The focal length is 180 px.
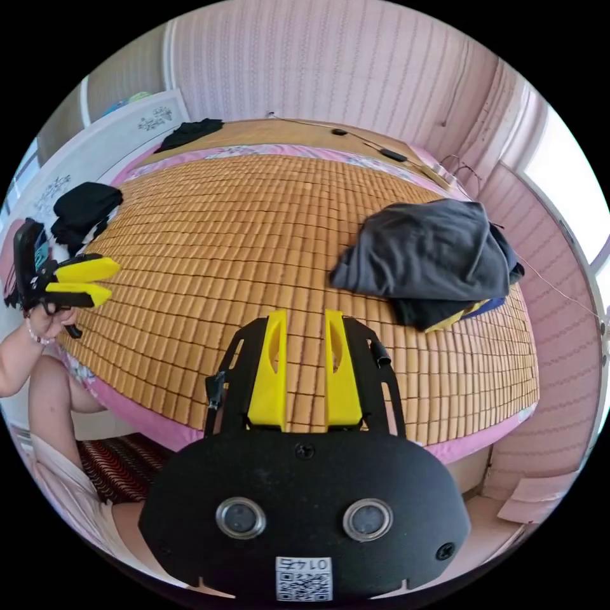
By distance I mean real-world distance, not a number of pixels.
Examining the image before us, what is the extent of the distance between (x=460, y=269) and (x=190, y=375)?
480 millimetres

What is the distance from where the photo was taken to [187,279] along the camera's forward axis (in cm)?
28.2

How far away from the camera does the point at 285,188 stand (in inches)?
16.36

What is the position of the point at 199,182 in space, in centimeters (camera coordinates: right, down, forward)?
(-34.4, -42.6, 43.6)

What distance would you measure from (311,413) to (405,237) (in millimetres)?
333

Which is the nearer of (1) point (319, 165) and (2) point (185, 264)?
(2) point (185, 264)

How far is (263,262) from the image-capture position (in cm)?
30.3

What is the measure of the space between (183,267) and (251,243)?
14.3 cm

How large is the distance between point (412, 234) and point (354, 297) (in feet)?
0.548

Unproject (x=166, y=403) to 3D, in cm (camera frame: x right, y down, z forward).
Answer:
(-20.4, 13.7, 19.5)

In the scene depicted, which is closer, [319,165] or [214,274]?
[214,274]

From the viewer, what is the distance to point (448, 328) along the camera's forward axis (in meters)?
0.279

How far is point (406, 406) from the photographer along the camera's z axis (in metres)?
0.223

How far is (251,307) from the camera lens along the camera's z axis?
0.878ft

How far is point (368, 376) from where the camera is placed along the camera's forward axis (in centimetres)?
7.3

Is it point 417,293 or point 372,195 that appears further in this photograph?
point 372,195

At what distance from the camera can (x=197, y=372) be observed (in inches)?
8.72

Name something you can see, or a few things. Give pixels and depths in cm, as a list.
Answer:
- mat [253,222]: 35.5 cm
- shirt [426,253]: 26.4 cm
